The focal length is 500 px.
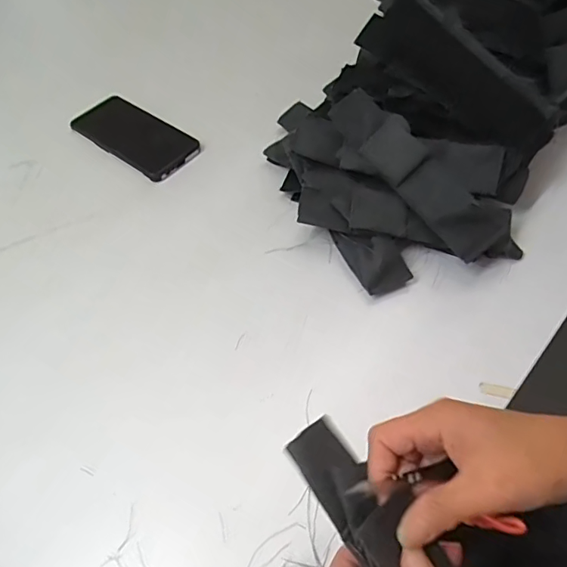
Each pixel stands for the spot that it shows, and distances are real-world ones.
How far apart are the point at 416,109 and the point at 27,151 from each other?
0.48 meters

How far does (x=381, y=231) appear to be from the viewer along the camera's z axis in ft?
1.55

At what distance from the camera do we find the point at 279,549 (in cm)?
34.9

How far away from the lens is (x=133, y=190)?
22.44 inches

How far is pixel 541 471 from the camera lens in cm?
24.0

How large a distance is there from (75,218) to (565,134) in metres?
0.58

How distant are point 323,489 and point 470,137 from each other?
398 mm

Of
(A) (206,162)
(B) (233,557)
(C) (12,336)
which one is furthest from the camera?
(A) (206,162)

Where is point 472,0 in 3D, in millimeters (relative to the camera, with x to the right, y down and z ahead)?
(205, -307, 541)

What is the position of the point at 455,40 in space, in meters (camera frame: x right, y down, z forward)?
(0.164, -0.232, 0.475)

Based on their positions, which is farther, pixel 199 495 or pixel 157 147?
pixel 157 147

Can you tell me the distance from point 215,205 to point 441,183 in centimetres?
24.1

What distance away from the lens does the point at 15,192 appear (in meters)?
0.59

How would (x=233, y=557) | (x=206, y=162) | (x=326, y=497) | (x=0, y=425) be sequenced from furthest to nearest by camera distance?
1. (x=206, y=162)
2. (x=0, y=425)
3. (x=233, y=557)
4. (x=326, y=497)

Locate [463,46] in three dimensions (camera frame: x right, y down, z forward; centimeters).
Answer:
(17.0, -22.4, 47.2)

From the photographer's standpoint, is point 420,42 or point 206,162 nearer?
point 420,42

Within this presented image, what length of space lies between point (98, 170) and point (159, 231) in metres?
0.13

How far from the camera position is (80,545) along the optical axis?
14.14 inches

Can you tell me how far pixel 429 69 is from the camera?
0.50 metres

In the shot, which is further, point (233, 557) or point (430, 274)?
point (430, 274)

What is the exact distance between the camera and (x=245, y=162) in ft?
1.97

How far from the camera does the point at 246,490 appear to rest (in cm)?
37.5

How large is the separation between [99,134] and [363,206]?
0.36 metres
